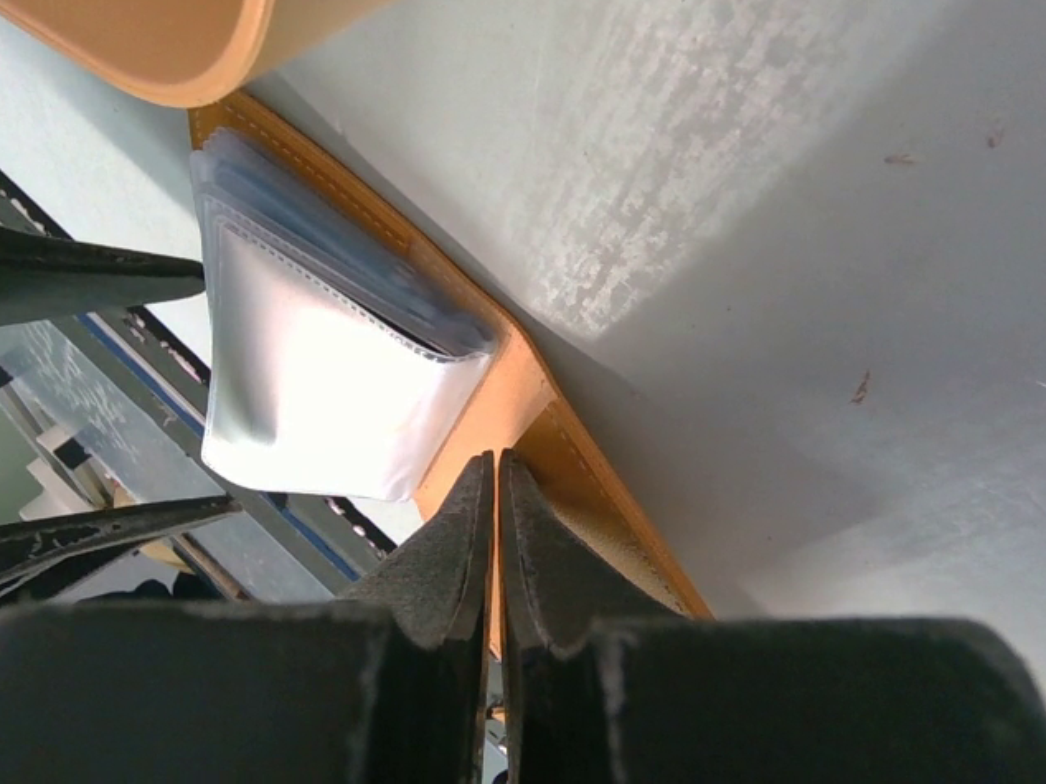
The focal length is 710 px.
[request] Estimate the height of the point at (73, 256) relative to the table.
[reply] Its height is 1.4 inches.
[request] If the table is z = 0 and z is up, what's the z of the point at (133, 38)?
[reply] It's 1.5 inches up.
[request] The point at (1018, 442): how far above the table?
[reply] Its height is 0.0 inches.
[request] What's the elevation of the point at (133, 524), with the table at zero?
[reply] It's 2.6 inches up.
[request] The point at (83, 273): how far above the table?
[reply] Its height is 1.4 inches.
